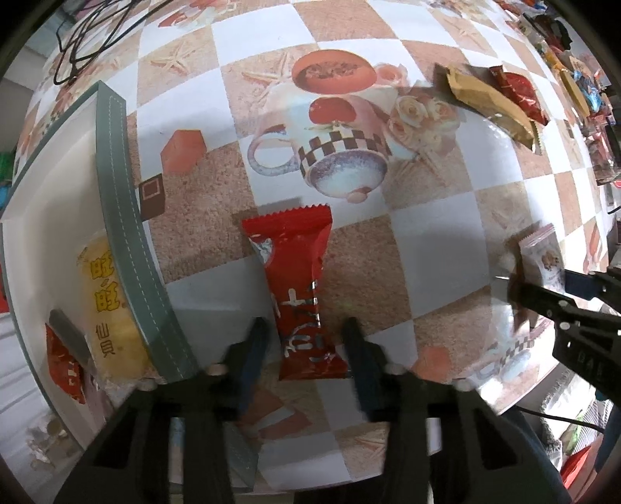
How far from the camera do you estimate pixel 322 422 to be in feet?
0.407

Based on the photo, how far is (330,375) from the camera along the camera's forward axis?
0.110 metres

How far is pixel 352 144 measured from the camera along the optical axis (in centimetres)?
11.1

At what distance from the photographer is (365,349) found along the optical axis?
0.090m

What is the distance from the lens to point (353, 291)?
4.62 inches

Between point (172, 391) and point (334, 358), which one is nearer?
point (172, 391)

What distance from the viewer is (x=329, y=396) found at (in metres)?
0.123

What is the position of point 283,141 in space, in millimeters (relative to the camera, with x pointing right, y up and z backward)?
(-11, 62, -110)

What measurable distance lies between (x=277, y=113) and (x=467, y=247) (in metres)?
0.130

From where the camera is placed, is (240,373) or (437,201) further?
(437,201)

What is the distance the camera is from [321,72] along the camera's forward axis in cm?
10.6

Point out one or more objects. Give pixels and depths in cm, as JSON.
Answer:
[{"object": "checked tablecloth", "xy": [427, 240], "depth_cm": 11.5}, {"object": "white tray", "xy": [116, 186], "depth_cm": 10.2}, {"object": "red packet", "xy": [299, 279], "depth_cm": 10.4}, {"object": "yellow packet", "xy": [104, 302], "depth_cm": 8.9}]

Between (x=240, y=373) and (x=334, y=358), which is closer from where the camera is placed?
(x=240, y=373)

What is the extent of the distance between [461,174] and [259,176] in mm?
115

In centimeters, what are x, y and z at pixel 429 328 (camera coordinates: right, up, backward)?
(7.0, -3.7, -12.0)

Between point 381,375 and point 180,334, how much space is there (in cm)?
10.6

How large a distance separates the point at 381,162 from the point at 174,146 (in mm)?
114

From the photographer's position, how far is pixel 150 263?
11.2 centimetres
